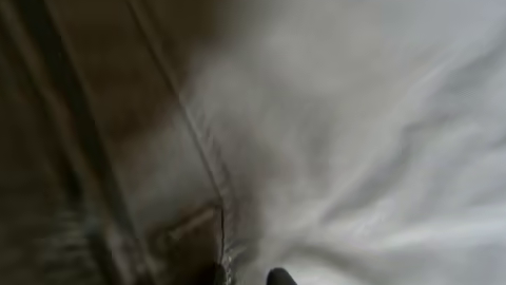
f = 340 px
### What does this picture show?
It shows a blurred close-up of dark, seamed fabric next to pale, creased fabric.

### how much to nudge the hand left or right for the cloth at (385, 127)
Right 4.5cm

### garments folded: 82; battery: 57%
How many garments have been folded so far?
82 garments

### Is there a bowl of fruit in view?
No, there is no bowl of fruit.

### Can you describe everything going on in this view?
This is a blurry close-up of fabric. The left side is dark brownish cloth with seam-like lines running down it, while the right side is pale, wrinkled material. Small dark tips poke in at the bottom edge, probably part of the gripper.

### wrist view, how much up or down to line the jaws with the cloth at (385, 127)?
Up 3.3cm

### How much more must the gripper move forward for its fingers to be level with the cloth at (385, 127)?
3.3cm

